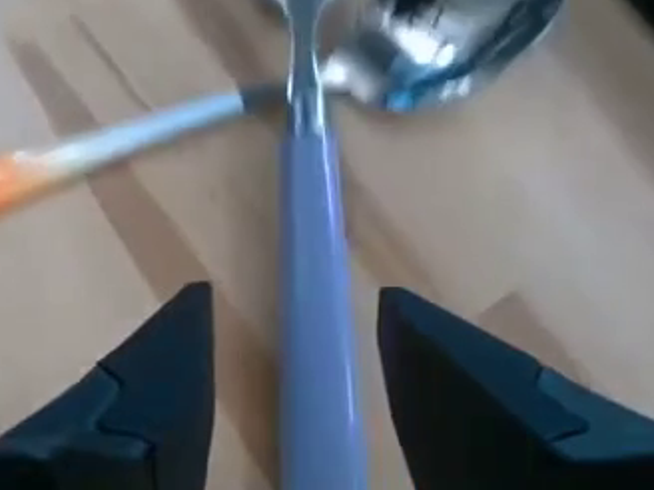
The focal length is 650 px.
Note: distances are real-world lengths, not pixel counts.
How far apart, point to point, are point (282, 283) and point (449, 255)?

Just about 1.6 in.

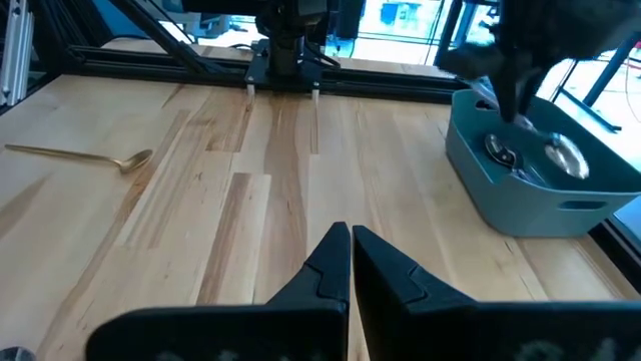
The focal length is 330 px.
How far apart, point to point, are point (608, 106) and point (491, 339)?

Just about 152.5 in.

